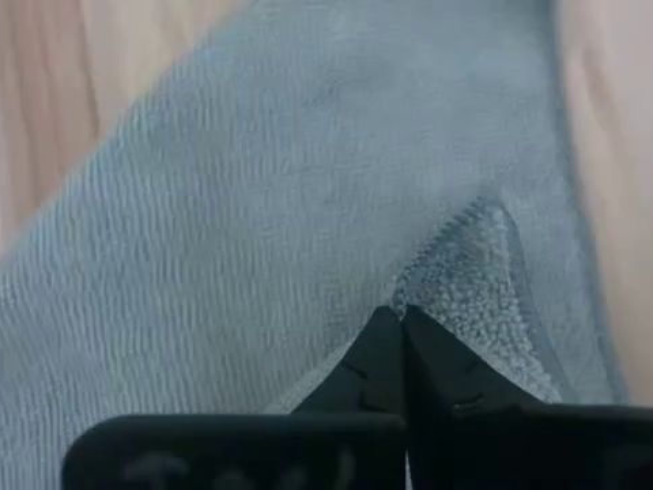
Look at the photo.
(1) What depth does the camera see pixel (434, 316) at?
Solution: I'd say 11.4 cm.
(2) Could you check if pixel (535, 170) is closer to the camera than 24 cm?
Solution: Yes
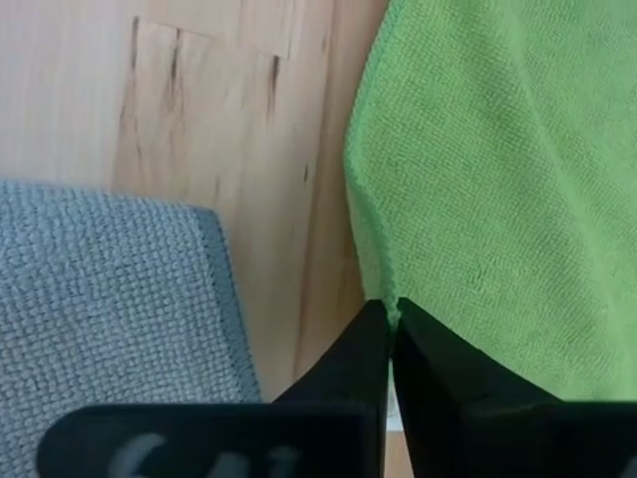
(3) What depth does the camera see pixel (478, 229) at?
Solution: I'd say 14.5 cm.
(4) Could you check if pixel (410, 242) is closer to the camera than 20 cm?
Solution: Yes
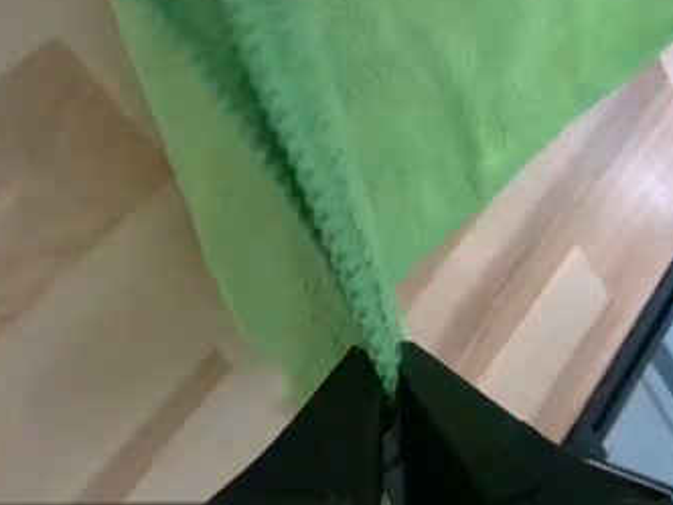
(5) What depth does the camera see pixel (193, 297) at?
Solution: I'd say 18.4 cm.
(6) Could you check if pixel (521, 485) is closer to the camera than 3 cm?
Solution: No
